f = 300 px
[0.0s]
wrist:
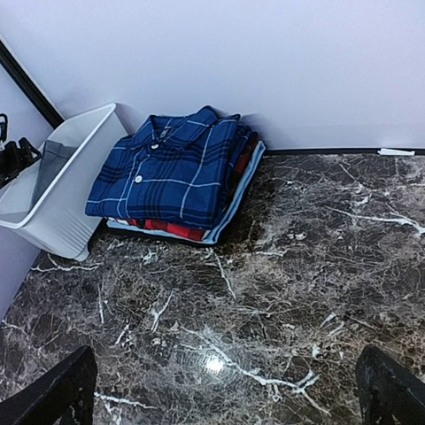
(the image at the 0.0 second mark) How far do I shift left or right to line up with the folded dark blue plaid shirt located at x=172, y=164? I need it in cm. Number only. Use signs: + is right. -8.7
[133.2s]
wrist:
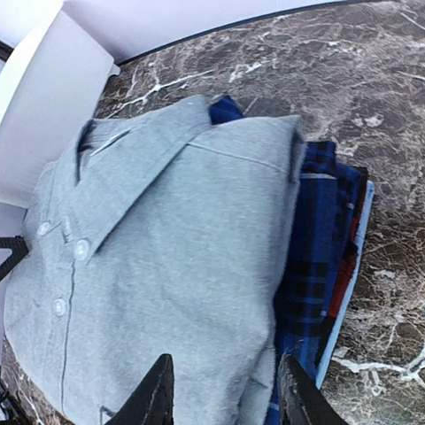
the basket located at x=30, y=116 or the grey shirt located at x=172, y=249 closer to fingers grey shirt
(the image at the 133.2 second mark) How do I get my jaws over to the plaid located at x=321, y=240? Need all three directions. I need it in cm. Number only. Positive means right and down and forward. (4.6, -1.4, 6.0)
